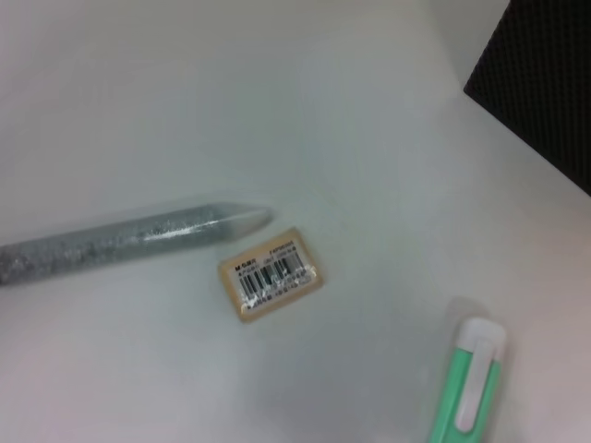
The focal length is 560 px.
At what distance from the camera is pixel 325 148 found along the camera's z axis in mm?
213

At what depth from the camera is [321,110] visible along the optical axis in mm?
216

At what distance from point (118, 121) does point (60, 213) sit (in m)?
0.042

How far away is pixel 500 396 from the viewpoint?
0.629 feet

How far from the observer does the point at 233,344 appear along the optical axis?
0.199 meters

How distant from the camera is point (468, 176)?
0.208 m

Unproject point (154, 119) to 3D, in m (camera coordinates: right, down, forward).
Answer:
(-0.057, -0.040, 0.219)

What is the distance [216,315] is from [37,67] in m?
0.123

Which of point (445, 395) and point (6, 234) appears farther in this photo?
point (6, 234)

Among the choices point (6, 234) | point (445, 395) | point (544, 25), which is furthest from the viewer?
point (6, 234)

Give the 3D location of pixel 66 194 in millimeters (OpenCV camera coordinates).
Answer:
(-89, -11, 214)

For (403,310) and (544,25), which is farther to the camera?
(403,310)

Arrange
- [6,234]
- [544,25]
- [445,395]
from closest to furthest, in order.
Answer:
[544,25] < [445,395] < [6,234]

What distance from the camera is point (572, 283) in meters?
0.198

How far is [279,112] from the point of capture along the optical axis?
0.217m

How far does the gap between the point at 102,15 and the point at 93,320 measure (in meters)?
0.122

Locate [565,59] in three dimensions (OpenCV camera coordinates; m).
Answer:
(0.075, -0.046, 0.160)

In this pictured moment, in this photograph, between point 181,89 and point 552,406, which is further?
point 181,89

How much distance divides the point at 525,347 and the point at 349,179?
0.085 m

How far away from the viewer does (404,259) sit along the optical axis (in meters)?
0.203

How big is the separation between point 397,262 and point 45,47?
0.163 m

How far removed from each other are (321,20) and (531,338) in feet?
0.469

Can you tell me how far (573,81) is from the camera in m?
0.165
